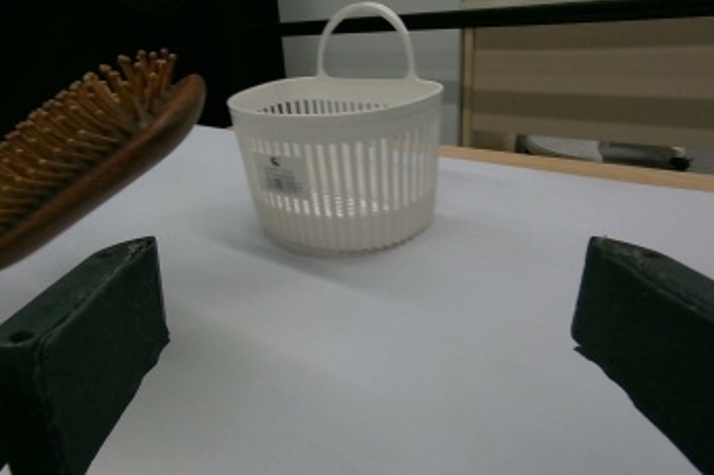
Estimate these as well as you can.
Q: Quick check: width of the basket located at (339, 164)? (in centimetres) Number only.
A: 14.1
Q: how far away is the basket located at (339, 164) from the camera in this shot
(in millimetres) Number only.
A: 282
